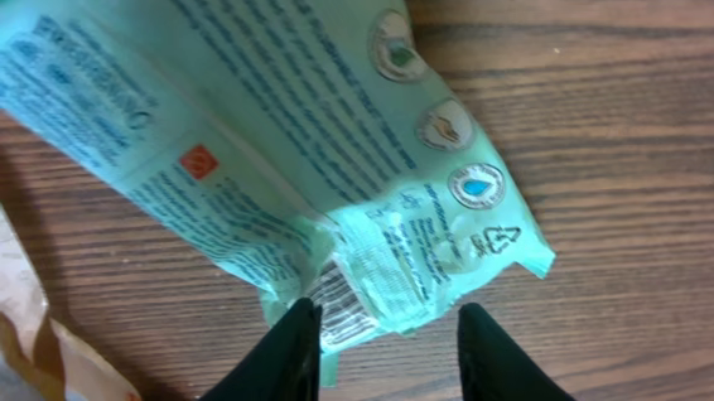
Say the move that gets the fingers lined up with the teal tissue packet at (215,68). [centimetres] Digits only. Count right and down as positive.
(-3.8, -5.6)
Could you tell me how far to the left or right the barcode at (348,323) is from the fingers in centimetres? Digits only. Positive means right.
-1.4
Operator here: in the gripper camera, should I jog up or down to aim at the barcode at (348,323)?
down
